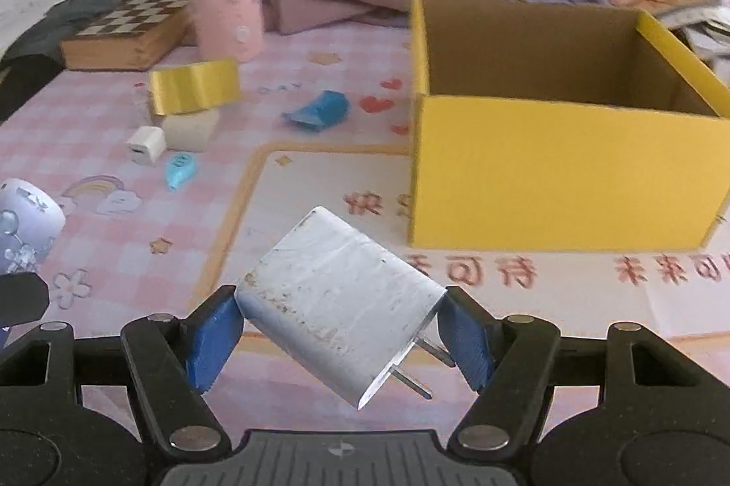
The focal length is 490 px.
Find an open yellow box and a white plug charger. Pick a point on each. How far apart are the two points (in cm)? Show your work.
Open yellow box: at (571, 170), depth ~ 26.9 cm
White plug charger: at (342, 306), depth ~ 12.1 cm
Difference across the image ~ 14.3 cm
Depth difference = 26.9 - 12.1 = 14.8 cm
Straight-line distance = sqrt(difference across the image**2 + depth difference**2) = sqrt(14.3**2 + 14.8**2) = 20.6 cm
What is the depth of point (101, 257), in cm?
32.8
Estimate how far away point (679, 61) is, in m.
0.328
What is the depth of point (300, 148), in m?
0.425
